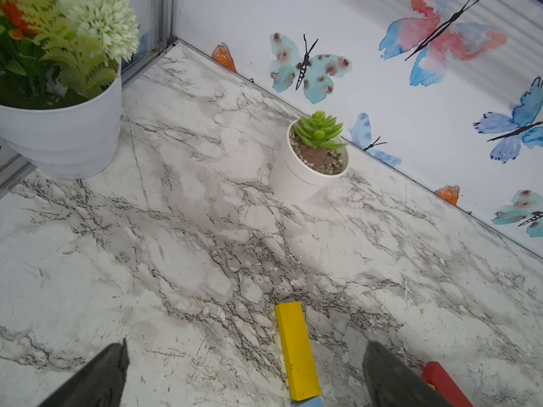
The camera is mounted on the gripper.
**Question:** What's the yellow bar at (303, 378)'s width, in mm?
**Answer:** 32mm

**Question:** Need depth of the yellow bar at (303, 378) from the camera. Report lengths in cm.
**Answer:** 26.0cm

